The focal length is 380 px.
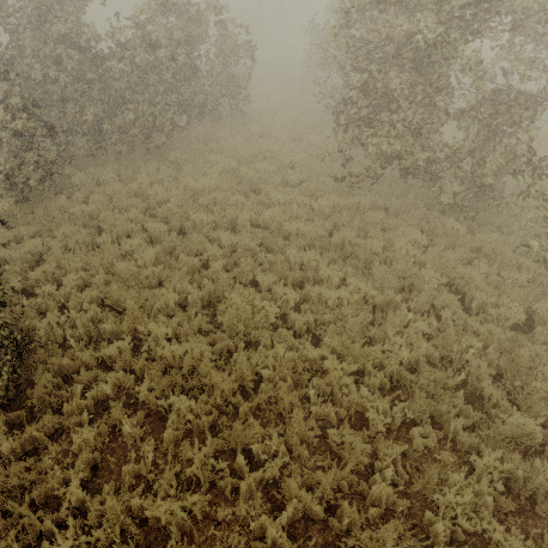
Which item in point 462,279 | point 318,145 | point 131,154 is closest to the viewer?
point 462,279

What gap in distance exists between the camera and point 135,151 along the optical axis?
1330 centimetres

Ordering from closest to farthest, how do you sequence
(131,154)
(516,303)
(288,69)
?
(516,303) → (131,154) → (288,69)

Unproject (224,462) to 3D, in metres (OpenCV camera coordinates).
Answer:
(-0.62, 2.26, 4.67)

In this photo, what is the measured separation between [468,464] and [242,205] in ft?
25.7

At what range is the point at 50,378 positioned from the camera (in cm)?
553

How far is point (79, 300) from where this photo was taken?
7.03 m

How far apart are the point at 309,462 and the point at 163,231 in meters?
6.00

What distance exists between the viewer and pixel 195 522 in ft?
14.8

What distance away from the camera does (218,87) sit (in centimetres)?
1572

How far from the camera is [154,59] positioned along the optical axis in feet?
37.6

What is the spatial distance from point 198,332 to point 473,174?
23.6 ft

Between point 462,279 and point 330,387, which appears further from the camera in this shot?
point 462,279

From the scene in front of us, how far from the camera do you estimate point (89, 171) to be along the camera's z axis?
1080 centimetres

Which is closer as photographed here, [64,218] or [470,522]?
[470,522]

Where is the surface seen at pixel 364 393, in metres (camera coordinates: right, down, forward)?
(1.27, 1.71, 5.80)

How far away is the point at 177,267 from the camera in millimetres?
8074

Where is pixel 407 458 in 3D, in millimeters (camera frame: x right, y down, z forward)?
(1718, 2420, 5355)

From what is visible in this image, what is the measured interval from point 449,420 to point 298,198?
267 inches

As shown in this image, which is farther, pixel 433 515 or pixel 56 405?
pixel 56 405

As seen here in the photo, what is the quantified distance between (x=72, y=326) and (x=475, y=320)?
731 centimetres

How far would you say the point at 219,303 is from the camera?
7.56 meters

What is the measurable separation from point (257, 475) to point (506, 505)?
2832mm
